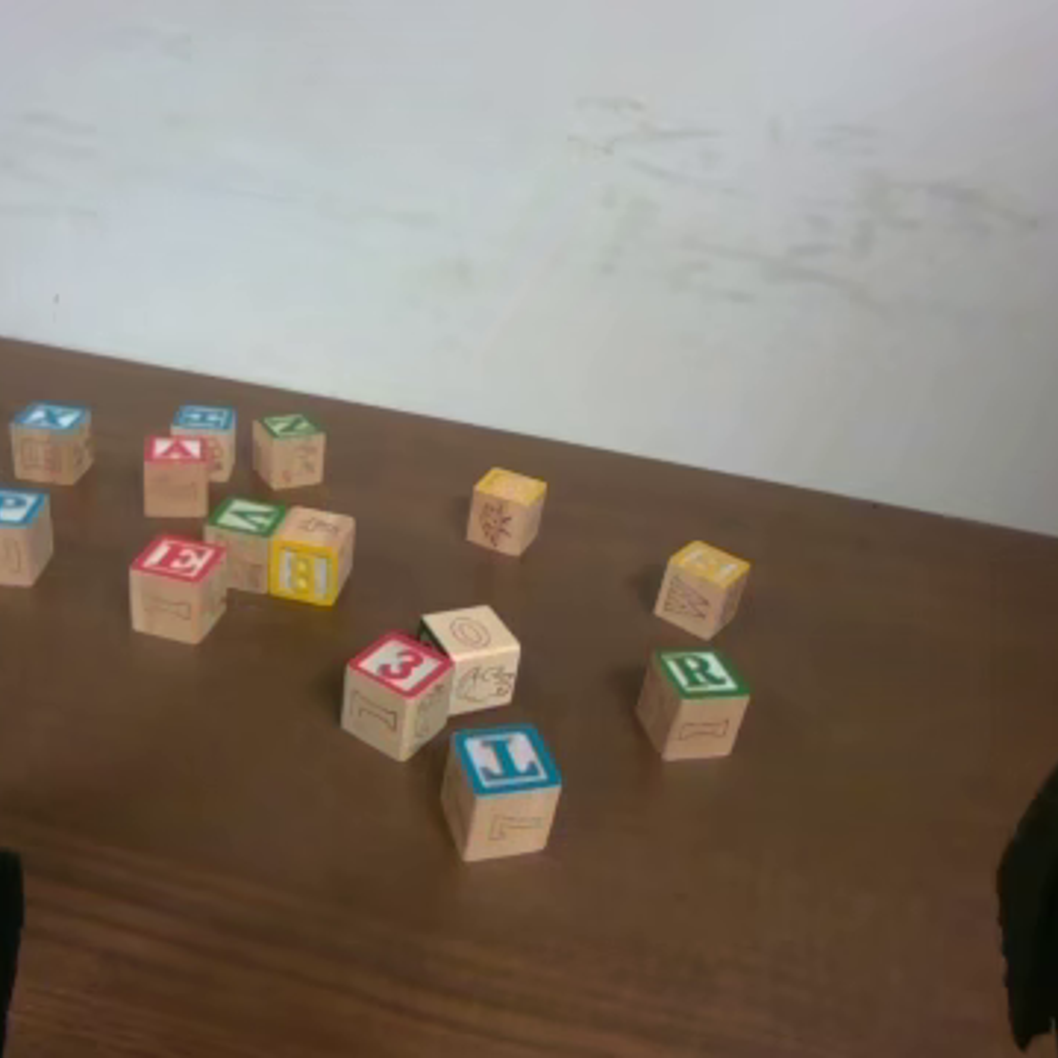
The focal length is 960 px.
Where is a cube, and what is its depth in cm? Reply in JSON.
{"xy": [504, 783], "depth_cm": 30.5}
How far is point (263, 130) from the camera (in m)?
0.564
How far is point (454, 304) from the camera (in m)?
0.595
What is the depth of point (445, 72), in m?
0.531
